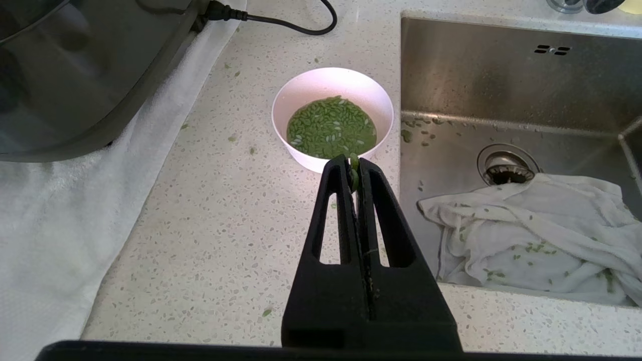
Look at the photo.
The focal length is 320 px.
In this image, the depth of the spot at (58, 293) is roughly 298 mm.
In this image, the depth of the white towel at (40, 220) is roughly 332 mm.
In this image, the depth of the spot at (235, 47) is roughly 464 mm.
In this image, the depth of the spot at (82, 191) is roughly 344 mm.
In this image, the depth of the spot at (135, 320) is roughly 288 mm.
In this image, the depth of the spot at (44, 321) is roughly 287 mm.
